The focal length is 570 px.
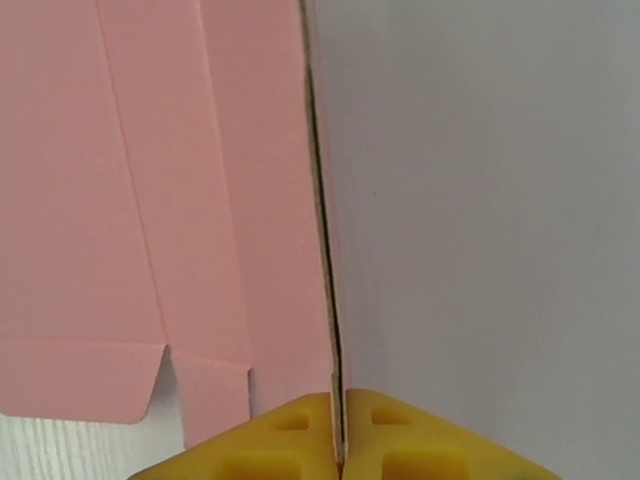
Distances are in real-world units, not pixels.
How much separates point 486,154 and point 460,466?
0.214 metres

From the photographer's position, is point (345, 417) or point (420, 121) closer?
point (345, 417)

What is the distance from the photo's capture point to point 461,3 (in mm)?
268

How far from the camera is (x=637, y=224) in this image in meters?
0.263

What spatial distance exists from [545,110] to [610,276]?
0.084m

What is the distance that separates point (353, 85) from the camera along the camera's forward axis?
0.867ft

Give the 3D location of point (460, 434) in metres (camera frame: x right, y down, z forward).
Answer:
(0.019, 0.026, 0.077)

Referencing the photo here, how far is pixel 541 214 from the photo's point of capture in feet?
0.861

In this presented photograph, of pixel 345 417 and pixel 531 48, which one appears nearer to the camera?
pixel 345 417

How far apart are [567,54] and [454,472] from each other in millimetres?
253

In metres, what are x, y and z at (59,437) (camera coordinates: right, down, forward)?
(-0.113, 0.086, 0.252)

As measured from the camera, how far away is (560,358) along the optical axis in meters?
0.258

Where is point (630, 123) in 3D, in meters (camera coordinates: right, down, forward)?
(0.152, -0.057, 0.266)

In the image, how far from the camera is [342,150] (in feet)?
0.861

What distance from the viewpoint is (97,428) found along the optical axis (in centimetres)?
25.1

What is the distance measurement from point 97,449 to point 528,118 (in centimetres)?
24.8

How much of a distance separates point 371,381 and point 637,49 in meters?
0.208

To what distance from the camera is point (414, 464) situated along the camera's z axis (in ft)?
0.241

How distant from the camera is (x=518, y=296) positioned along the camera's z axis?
0.260 metres

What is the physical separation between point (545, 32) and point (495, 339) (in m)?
0.151

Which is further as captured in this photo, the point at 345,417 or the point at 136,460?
the point at 136,460
